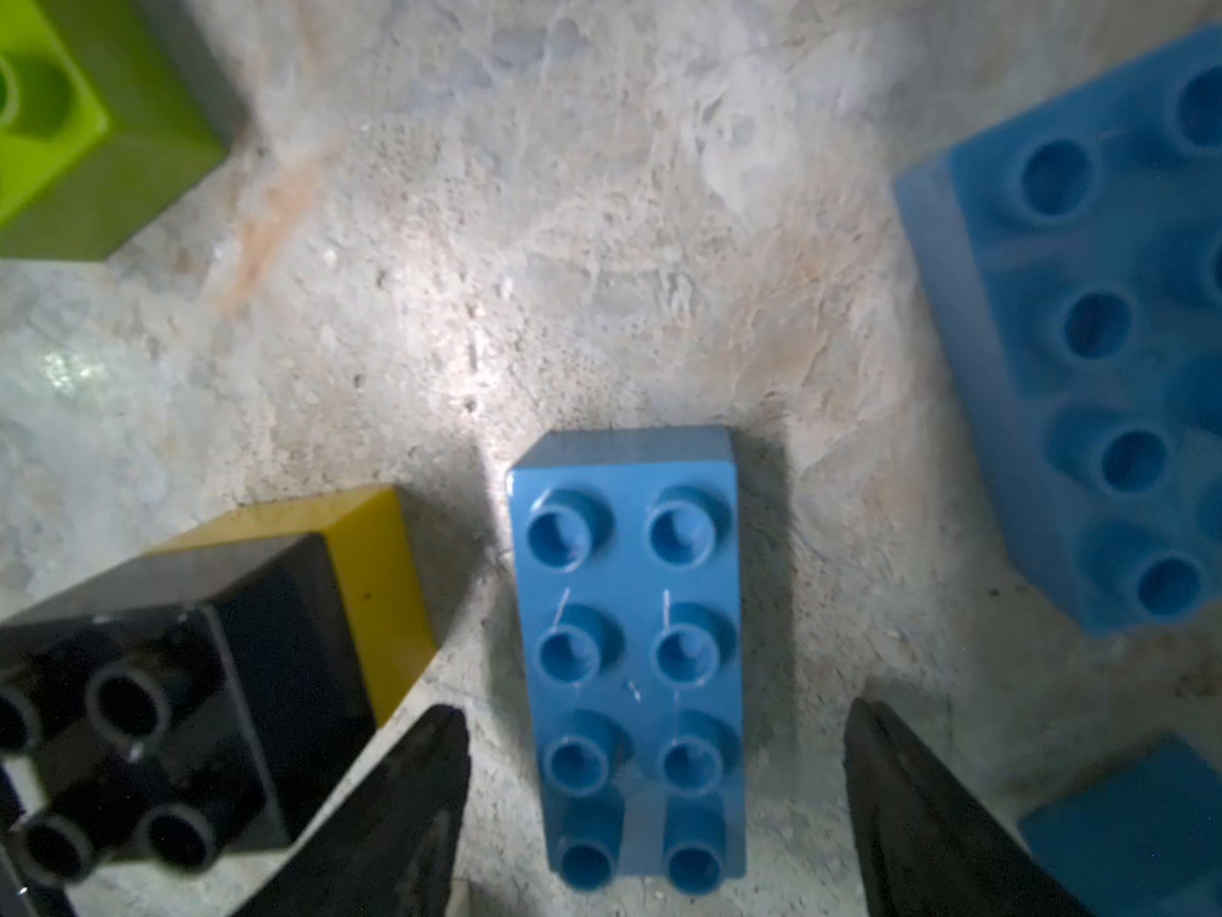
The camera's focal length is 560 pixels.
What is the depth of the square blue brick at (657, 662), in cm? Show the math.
Real span ≈ 3.0 cm
Endpoints: (526, 667), (738, 659)
Apparent span = √((738 − 526)² + (667 − 659)²) = 212 px
Depth = focal length × real span / apparent span = 560 × 3.0 / 212 = 7.9 cm
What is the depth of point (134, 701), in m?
0.063
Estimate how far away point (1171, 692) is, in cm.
9.3
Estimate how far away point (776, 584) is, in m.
0.095
